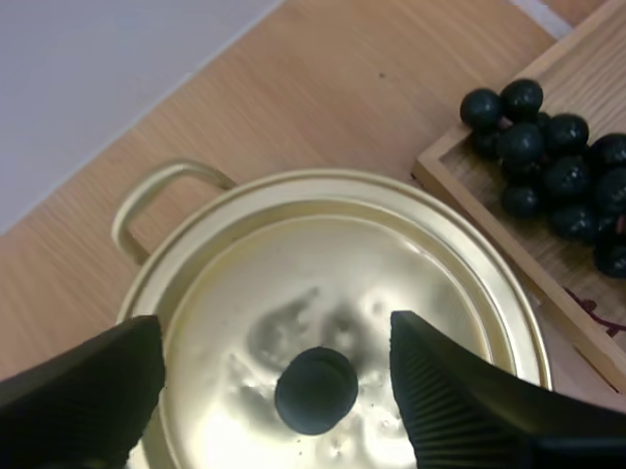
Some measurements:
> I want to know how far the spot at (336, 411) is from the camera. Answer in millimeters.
128 mm
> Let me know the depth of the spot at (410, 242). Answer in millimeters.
164 mm
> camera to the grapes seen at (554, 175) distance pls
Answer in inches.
7.2 in
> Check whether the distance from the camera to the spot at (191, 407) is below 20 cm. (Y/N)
Y
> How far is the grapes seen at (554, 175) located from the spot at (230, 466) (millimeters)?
188 mm
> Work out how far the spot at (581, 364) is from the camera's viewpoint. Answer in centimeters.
21.0 cm
